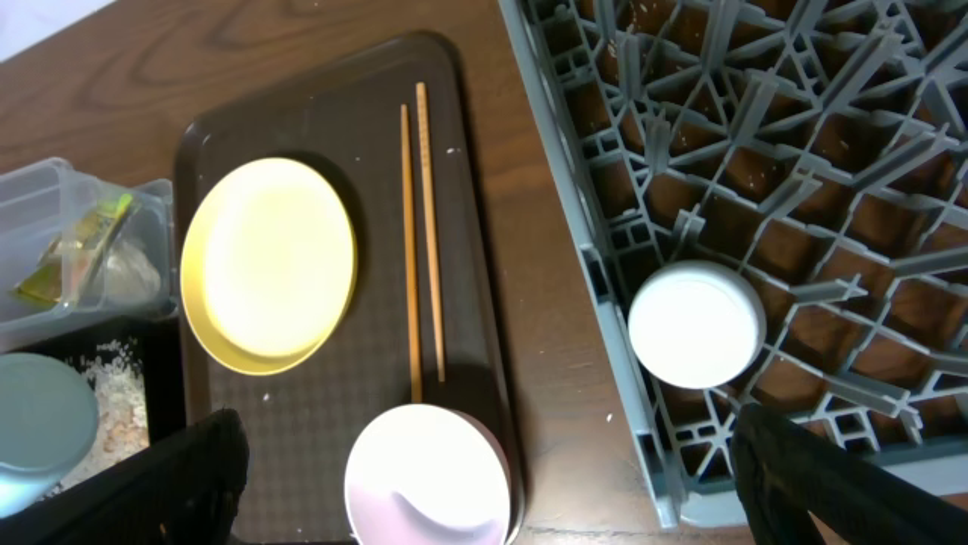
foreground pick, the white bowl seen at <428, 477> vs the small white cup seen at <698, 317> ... The small white cup.
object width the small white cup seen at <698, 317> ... 0.06 m.
